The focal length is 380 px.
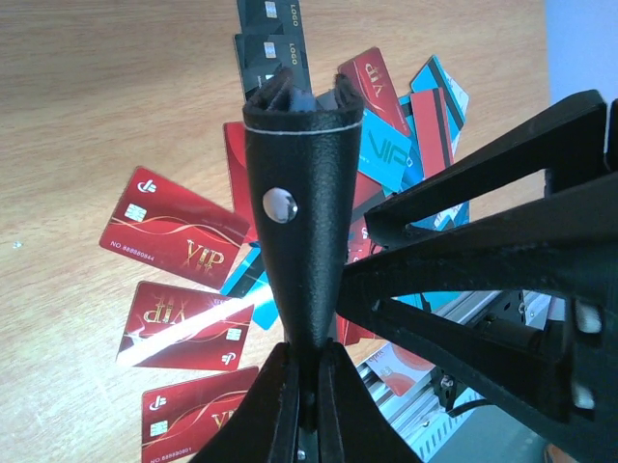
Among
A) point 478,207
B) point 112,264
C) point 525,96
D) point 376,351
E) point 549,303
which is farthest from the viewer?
point 549,303

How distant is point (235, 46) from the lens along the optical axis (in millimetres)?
260

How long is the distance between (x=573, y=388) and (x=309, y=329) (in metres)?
0.06

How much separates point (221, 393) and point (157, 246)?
0.12 metres

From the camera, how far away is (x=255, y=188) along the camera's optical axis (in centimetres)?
6.7

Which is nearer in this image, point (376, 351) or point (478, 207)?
point (376, 351)

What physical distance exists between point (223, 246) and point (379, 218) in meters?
0.15

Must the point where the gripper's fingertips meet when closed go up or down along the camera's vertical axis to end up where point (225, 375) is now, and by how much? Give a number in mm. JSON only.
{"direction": "down", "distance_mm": 74}

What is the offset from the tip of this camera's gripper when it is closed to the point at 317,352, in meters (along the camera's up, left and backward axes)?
(0.008, -0.002, 0.017)

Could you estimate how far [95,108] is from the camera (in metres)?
0.21

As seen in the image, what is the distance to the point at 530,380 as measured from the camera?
0.298 feet

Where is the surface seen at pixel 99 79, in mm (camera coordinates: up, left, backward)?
(86, 118, -215)

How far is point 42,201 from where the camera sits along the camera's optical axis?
20.4cm

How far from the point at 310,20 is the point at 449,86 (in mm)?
182

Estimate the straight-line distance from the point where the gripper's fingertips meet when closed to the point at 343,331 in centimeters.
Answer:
25.0

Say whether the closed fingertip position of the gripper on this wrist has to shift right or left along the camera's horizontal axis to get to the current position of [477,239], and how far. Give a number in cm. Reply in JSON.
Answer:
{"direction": "right", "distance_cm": 3.6}

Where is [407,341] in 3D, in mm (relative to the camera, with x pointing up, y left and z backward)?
(-32, -28, -106)

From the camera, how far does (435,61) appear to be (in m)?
0.38

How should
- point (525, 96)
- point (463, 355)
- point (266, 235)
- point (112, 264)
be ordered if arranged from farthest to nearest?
1. point (525, 96)
2. point (112, 264)
3. point (463, 355)
4. point (266, 235)

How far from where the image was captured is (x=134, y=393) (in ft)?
0.79

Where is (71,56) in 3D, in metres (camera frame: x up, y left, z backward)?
(0.095, 0.129, -0.206)

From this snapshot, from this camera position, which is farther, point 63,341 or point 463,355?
point 63,341

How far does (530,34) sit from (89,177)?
55.2 centimetres

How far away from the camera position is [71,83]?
207mm

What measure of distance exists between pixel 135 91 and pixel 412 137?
251 millimetres

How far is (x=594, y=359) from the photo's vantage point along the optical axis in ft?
0.25

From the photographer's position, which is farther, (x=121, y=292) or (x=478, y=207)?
(x=478, y=207)
